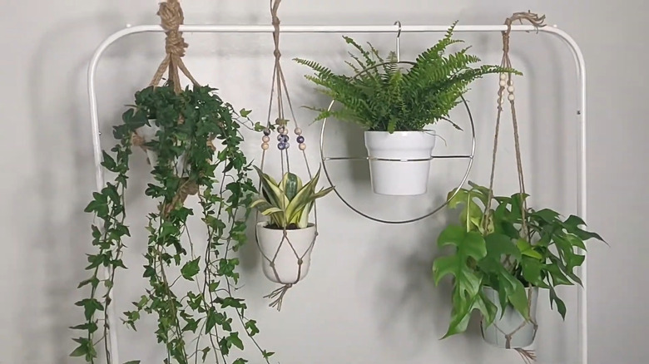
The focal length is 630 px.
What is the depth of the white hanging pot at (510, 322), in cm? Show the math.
Opposite edges: (526, 287), (526, 348)
Physical span: about 12.1 cm
Span in pixels = 348 - 287 = 61 px
Depth = focal length * physical span / span in pixels = 630 * 12.1 / 61 = 125.0 cm
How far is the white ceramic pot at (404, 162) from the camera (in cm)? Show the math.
Opposite edges: (364, 143), (435, 143)
Physical span: about 13.4 cm
Span in pixels = 435 - 364 = 71 px
Depth = focal length * physical span / span in pixels = 630 * 13.4 / 71 = 118.9 cm
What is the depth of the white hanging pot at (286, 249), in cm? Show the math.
Opposite edges: (287, 229), (287, 284)
Physical span: about 10.4 cm
Span in pixels = 284 - 229 = 55 px
Depth = focal length * physical span / span in pixels = 630 * 10.4 / 55 = 119.1 cm
